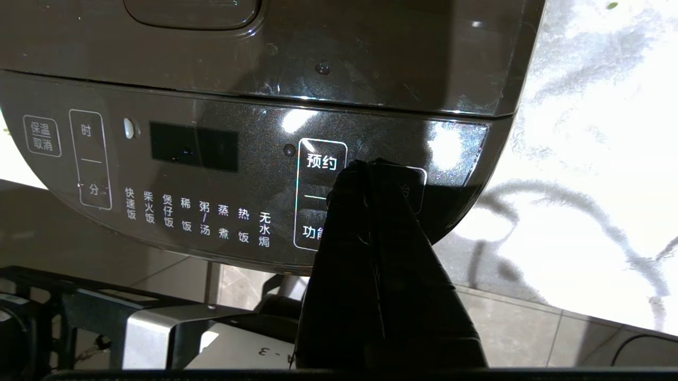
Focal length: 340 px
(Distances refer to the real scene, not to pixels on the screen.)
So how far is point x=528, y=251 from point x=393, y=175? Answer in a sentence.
The straight-line distance between point x=528, y=251 and point x=393, y=175 is 0.222 m.

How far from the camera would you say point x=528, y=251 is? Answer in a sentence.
Point x=528, y=251 is at a depth of 0.289 m.

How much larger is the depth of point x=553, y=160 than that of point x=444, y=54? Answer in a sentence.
Seen from the camera, point x=553, y=160 lies further off than point x=444, y=54 by about 0.164 m.

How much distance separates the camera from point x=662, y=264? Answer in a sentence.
In camera coordinates, point x=662, y=264 has a depth of 0.272 m.

